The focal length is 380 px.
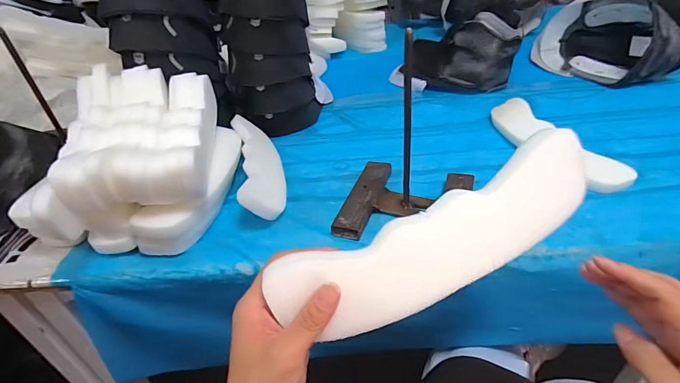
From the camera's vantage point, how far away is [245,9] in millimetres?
610

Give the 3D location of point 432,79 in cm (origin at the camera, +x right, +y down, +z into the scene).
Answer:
(21.1, -25.4, 85.8)

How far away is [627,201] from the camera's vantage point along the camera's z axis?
51.9cm

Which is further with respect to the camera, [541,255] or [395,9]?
[395,9]

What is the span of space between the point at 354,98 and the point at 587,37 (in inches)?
22.47

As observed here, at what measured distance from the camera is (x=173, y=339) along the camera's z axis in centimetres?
59.5

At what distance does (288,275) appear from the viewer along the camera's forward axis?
0.267 metres

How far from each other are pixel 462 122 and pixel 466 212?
48.0 cm

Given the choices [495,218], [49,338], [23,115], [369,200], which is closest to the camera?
[495,218]

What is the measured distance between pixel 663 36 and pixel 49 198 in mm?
1064

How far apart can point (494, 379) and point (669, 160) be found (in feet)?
1.440

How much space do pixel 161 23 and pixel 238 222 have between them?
0.353m

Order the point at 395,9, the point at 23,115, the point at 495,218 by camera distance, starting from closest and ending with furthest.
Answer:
the point at 495,218 → the point at 23,115 → the point at 395,9

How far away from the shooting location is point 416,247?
0.281 metres

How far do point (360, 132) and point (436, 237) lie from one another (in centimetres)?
49.8

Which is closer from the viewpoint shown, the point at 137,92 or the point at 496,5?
the point at 137,92

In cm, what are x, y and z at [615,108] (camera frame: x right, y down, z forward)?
(53.4, -16.2, 73.1)

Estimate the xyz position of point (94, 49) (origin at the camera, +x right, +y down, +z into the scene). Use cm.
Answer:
(-61.0, -35.2, 93.3)

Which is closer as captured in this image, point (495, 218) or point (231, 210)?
point (495, 218)

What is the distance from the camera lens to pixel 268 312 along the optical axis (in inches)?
10.69

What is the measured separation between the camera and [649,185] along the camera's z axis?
1.768 feet

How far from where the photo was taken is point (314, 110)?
81.0 cm

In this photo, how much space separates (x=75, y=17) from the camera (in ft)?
3.679
